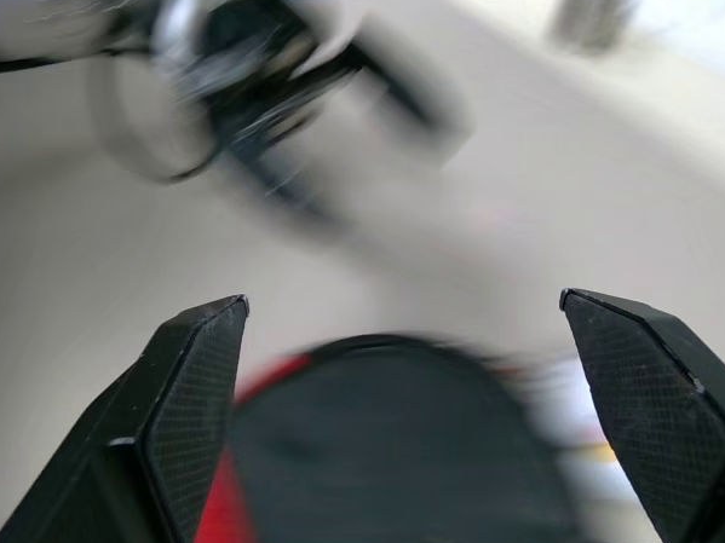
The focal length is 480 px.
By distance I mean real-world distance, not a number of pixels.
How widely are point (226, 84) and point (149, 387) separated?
18.2 centimetres

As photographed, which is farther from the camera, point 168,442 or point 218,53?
point 218,53

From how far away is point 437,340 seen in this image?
0.871 ft

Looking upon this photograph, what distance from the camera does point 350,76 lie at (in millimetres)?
244

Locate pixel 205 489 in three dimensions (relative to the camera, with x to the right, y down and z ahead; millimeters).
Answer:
(-26, 36, 78)

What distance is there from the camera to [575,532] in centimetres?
20.7

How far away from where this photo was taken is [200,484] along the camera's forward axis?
75 millimetres

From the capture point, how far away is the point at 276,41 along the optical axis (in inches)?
8.53

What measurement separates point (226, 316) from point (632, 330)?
7.2 centimetres

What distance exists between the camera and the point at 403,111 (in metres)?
0.24

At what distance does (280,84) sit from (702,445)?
8.41 inches

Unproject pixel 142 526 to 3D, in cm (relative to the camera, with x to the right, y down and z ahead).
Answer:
(-3.0, 3.5, 6.4)

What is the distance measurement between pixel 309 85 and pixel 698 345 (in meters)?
0.21

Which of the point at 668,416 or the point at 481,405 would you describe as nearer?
the point at 668,416

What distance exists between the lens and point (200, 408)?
7.6cm

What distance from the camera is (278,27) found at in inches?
8.48

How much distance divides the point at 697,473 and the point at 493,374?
187mm

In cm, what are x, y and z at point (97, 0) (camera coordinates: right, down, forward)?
(-12.8, -13.1, 22.4)

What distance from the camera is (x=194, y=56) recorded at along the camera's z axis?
211 mm

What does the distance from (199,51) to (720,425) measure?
225 millimetres

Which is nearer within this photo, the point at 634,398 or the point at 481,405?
the point at 634,398
